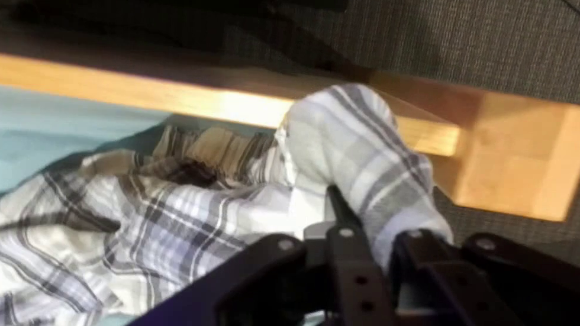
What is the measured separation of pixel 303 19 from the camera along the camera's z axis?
3.701 ft

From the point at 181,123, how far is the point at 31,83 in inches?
7.24

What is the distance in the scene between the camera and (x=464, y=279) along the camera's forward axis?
9.9cm

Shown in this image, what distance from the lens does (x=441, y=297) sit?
0.321 feet

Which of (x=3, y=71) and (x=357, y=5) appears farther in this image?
(x=357, y=5)

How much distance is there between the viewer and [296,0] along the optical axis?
43.85 inches

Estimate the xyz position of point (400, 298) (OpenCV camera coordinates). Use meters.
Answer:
(0.032, 0.040, 0.127)

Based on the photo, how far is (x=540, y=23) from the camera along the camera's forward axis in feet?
3.80

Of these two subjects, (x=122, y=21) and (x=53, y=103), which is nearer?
(x=53, y=103)

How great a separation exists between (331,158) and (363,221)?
0.03 metres

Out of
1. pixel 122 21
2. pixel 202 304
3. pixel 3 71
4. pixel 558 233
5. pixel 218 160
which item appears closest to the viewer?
pixel 202 304

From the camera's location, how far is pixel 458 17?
1.15 metres

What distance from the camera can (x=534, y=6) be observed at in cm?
114.5

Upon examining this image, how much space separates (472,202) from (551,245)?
4.188 feet

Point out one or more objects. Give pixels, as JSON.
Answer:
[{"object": "shirt", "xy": [177, 228]}]

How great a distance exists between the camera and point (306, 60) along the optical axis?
115.3 centimetres

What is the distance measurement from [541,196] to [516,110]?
5.6 centimetres

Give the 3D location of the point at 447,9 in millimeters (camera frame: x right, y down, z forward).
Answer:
(407, -397, 1144)
